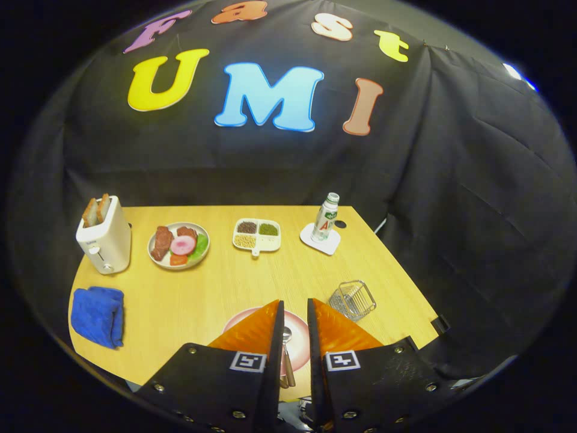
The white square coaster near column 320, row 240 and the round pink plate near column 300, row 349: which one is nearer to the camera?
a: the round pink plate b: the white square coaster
a
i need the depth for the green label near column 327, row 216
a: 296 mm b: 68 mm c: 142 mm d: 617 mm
d
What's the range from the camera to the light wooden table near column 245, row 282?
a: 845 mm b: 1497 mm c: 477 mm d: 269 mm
c
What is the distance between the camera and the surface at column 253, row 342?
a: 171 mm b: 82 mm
b
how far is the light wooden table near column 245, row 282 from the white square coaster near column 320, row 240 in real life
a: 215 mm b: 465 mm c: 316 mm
c
